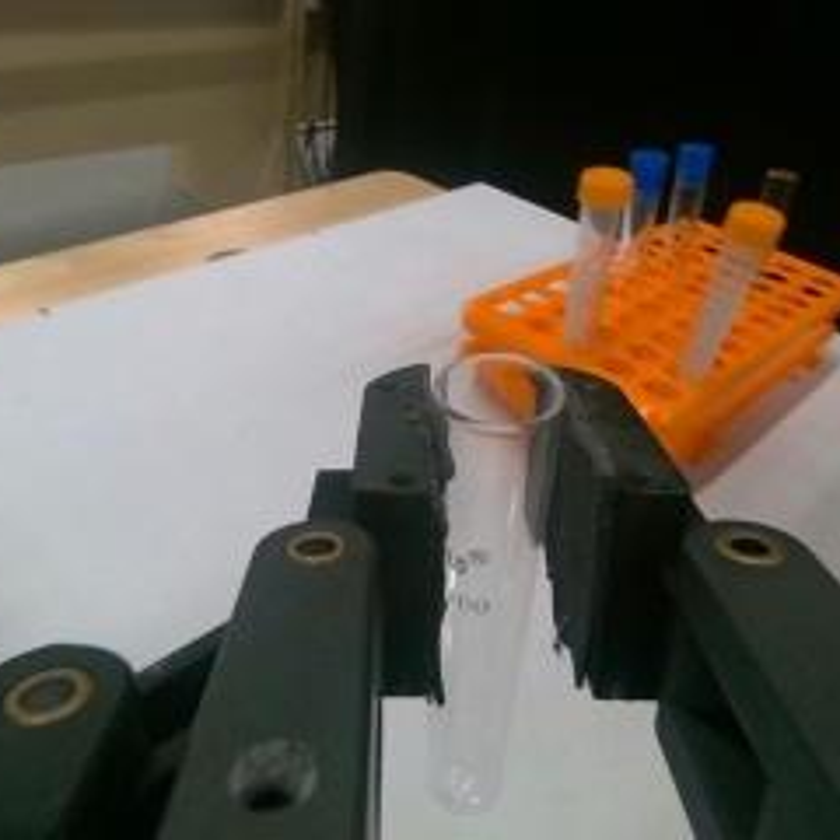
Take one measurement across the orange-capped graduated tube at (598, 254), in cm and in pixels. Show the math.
Real size ≈ 7.9 cm
Edge pixels: (589, 345), (607, 168)
Size in the image = √((607 − 589)² + (345 − 168)²) = 178 px
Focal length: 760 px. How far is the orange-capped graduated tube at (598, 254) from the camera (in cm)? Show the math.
Depth = focal length × real size / size in the image = 760 × 7.9 / 178 = 33.7 cm
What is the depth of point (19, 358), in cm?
37.9
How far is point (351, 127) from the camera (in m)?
1.494
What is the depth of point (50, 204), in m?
2.138
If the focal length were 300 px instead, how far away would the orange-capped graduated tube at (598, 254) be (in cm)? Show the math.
Depth = focal length × real size / size in the image = 300 × 7.9 / 178 = 13.3 cm
